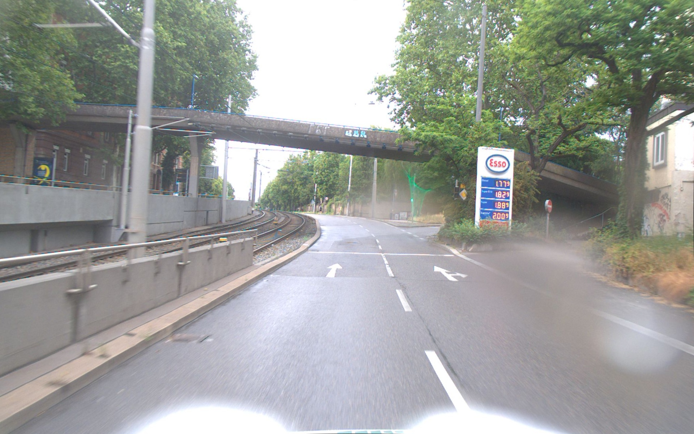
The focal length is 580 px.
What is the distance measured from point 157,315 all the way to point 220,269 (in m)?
4.18

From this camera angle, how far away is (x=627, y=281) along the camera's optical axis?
1468 cm

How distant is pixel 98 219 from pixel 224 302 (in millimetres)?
17133

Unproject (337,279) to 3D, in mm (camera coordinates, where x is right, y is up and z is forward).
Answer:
(-370, -1550, 14431)

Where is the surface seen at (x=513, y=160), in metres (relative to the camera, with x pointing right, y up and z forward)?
(8.86, 2.76, 32.08)

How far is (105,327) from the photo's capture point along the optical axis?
21.8ft

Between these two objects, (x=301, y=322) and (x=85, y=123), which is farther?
(x=85, y=123)

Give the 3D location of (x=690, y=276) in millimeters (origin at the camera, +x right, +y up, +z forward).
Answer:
(6528, -1153, 11294)

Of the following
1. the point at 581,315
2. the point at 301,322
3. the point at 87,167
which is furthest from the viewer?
the point at 87,167

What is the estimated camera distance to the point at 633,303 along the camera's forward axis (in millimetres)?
11150

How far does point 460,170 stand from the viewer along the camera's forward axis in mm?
31237

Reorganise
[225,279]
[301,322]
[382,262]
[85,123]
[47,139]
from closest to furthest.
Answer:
1. [301,322]
2. [225,279]
3. [382,262]
4. [85,123]
5. [47,139]

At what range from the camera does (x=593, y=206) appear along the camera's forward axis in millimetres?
45646

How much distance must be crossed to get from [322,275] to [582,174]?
30.9 m

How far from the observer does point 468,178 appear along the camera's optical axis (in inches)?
1174

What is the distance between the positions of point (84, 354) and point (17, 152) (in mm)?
47132

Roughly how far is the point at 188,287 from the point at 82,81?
41752mm

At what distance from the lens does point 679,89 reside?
16024 mm

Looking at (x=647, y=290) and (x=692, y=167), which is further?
(x=692, y=167)

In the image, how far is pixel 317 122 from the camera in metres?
37.7

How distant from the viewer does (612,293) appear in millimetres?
12578

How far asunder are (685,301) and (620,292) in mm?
1706

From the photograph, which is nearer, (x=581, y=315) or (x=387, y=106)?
(x=581, y=315)
